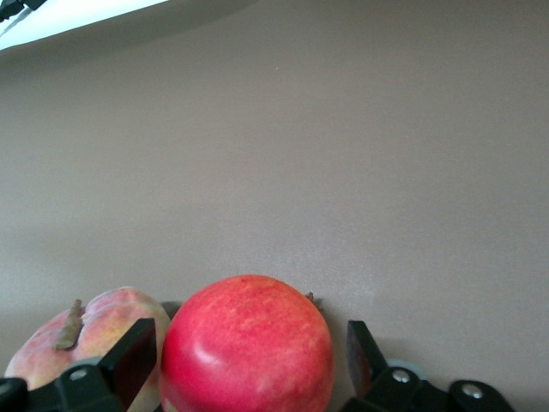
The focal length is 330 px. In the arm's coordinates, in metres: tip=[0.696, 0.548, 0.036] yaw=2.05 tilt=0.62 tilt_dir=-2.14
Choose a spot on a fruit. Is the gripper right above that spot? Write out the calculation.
Fruit: at (247, 344)
Spot straight below the gripper: (254, 328)
Gap right in the image ~ 0.012 m (as if seen from straight overhead; perspective puts the point's pixel left of the landing spot)
Gap up in the image ~ -0.008 m
Image right, in the arm's axes = (cos(yaw), sin(yaw)) = (cos(2.05), sin(2.05)) = (-0.461, 0.887)
Image up, in the arm's axes = (-sin(yaw), cos(yaw)) = (-0.887, -0.461)
Move = gap right * image right + gap up * image up = 0.012 * (-0.461, 0.887) + (-0.008) * (-0.887, -0.461) = (0.002, 0.014) m
Goal = tip + move = (0.696, 0.548) + (0.002, 0.014) = (0.698, 0.562) m
Length of the move = sqrt(0.002**2 + 0.014**2) = 0.014 m
Lined up (within 0.02 m)? 0.014 < 0.02, so yes
